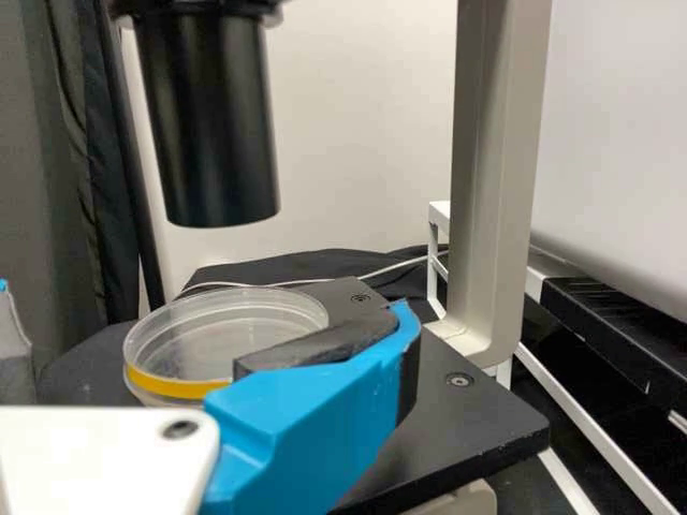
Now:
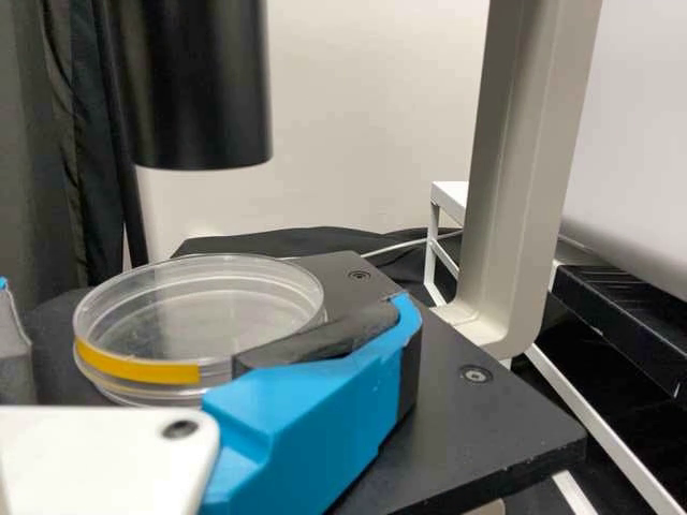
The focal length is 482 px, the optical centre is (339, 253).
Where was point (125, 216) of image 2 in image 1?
[140, 250]
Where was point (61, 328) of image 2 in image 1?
[107, 358]
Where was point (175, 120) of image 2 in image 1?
[204, 190]
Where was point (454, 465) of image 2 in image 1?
[439, 453]
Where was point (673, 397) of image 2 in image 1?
[646, 394]
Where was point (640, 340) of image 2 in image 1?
[616, 344]
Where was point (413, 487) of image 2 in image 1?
[406, 471]
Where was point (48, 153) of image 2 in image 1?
[67, 195]
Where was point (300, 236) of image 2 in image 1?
[306, 259]
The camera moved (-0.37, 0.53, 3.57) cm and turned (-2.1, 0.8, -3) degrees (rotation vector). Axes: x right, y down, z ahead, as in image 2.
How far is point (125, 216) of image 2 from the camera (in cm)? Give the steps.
Same point in image 1: (140, 250)
Lens distortion: small
Without the rotation = (140, 250) rotated by (2.1, -0.8, 3) degrees = (133, 222)
Disparity in x = 133 - 125 = 8 px, too small to triangulate
Depth by eye ≈ 84.7 cm
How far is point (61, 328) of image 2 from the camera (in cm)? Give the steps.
Same point in image 1: (107, 358)
Lens distortion: small
Without the rotation = (107, 358) rotated by (2.1, -0.8, 3) degrees = (96, 328)
Disparity in x = 96 - 61 = 35 px
Pixels from centre = 96 - 339 = -243 px
Depth = (focal length · move right - pixels from centre · move ahead) / disparity = (482 · (-0.37) - (-243) · 3.57) / 35 = (-178.34 - (-867.51)) / 35 = 689.17 / 35 = 19.7 cm
